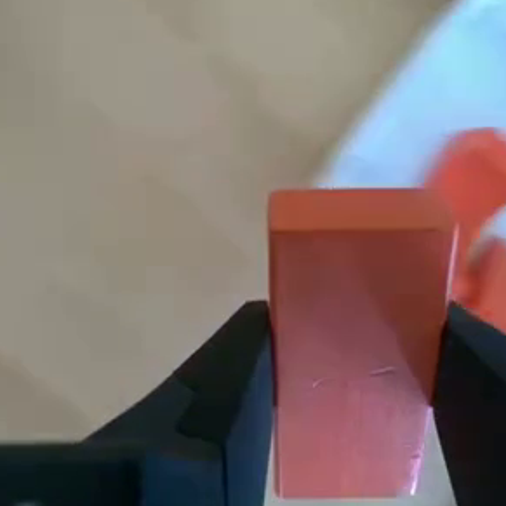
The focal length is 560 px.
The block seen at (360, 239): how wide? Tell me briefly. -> Probably around 27 mm.
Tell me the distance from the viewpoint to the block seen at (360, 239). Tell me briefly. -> 83 mm or so.
